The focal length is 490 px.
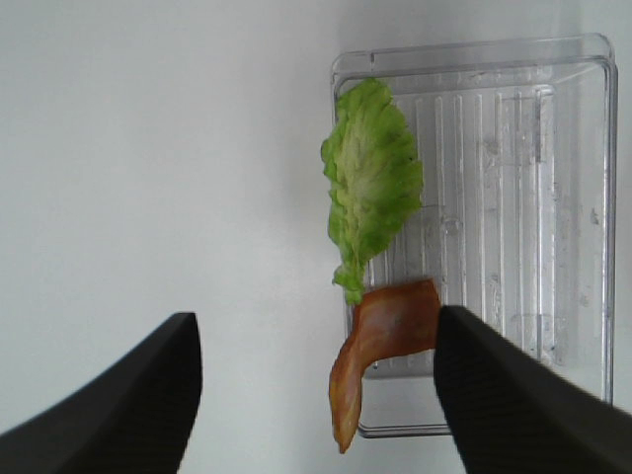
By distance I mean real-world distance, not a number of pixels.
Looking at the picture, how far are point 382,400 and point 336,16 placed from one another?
233 mm

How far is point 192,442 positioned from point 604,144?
12.17 inches

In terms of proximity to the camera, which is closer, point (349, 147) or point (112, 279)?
point (349, 147)

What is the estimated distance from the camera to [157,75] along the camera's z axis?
0.285 m

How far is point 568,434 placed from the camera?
6.7cm

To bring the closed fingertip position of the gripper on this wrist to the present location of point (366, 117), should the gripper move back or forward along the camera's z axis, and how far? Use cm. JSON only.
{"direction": "forward", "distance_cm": 12.9}

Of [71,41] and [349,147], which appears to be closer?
[349,147]

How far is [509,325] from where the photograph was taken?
0.297 meters

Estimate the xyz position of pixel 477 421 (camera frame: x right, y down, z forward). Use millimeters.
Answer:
(32, 40, 96)

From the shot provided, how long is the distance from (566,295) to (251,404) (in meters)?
0.204

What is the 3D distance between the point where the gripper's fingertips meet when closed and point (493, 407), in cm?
4.6

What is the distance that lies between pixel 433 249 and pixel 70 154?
0.732 ft

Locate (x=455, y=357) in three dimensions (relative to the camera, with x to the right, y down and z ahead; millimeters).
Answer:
(31, 31, 106)

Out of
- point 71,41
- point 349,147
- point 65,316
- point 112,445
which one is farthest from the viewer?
point 65,316

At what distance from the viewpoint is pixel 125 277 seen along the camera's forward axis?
0.300m

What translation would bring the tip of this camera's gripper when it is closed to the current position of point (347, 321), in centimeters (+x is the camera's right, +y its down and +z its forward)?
(2.0, 3.4, 18.0)

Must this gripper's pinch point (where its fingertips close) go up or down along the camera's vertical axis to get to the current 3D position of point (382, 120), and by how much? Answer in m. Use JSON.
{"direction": "up", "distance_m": 0.083}

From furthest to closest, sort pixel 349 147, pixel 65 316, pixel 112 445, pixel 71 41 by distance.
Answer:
pixel 65 316 > pixel 71 41 > pixel 349 147 > pixel 112 445

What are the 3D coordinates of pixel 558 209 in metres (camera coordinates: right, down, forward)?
(0.142, -0.003, 0.286)

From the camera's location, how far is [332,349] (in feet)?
0.995

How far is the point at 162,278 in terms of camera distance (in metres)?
0.300

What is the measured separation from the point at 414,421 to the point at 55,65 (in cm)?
30.4

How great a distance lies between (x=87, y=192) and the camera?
29.4 cm

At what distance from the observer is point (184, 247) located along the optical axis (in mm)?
297

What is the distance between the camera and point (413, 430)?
30.9cm

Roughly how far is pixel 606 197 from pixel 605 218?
12 mm

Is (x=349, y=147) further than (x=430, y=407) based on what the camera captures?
No
